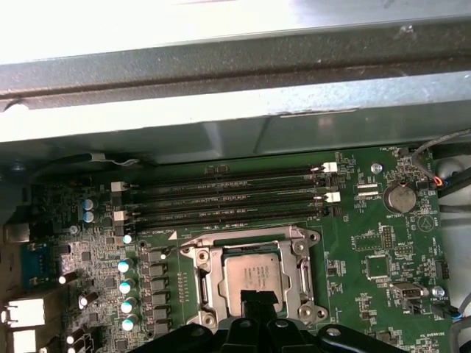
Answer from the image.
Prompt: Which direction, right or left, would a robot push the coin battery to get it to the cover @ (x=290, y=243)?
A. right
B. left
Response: B. left

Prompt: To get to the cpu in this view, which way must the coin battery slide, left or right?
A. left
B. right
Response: A. left

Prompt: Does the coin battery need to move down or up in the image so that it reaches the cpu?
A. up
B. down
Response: B. down

